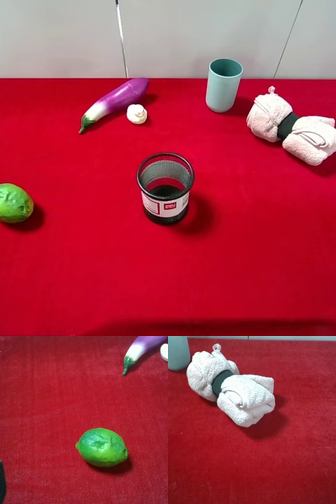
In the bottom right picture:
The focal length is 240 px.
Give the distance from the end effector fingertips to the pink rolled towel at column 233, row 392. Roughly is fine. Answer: 0.30 meters
